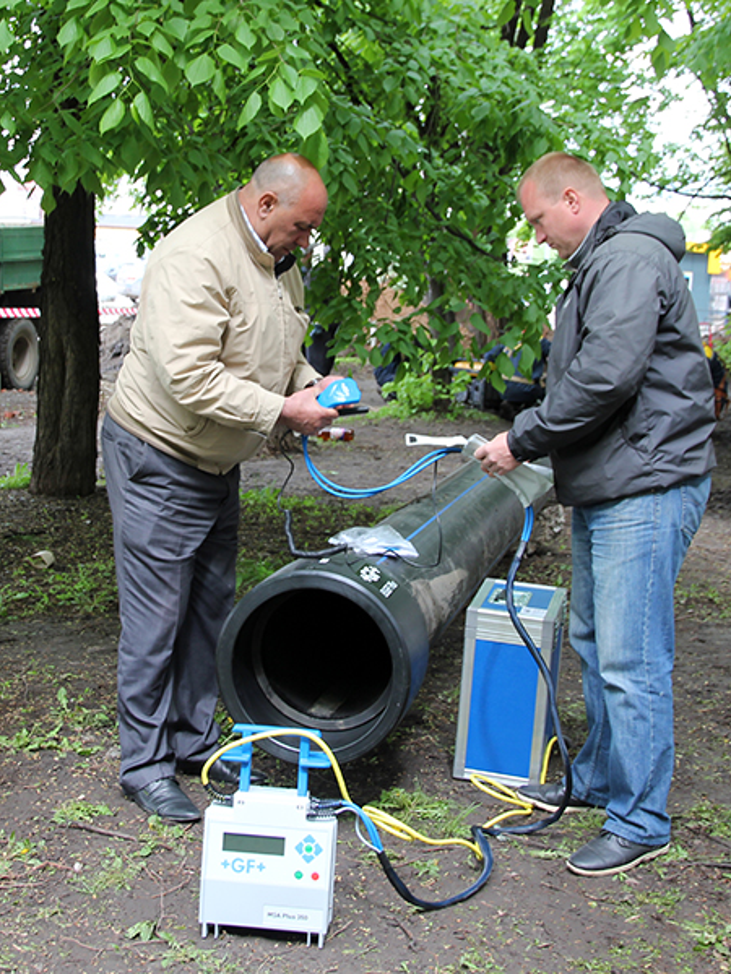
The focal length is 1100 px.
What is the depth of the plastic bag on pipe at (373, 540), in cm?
377.5
